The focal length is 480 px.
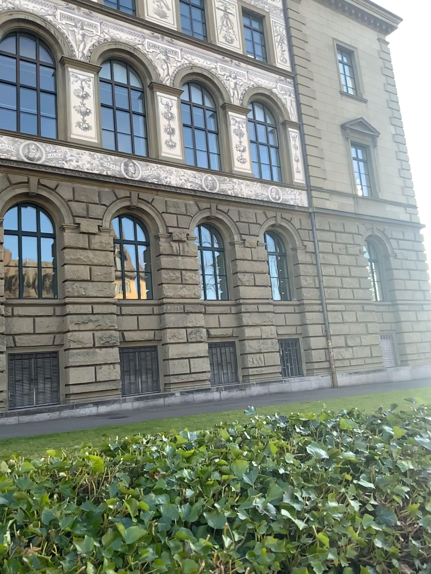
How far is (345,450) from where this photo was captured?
162cm

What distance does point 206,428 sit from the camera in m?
1.63

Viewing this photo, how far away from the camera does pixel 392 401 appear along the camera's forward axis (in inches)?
90.7

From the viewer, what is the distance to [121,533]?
39.8 inches

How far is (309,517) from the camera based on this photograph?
1214 mm

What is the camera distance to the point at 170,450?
143 centimetres

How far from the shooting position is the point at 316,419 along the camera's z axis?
1835 mm

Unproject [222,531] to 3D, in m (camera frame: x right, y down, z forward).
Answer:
(0.02, 0.58, 1.11)

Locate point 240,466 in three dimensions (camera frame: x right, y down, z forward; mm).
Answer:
(73, 529, 1363)

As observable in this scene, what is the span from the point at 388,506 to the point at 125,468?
0.78m

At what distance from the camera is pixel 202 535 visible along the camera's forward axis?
3.58ft

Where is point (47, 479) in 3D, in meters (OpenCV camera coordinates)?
(-0.43, 0.51, 1.22)

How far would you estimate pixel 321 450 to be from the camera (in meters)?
1.55

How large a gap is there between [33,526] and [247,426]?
0.85 metres
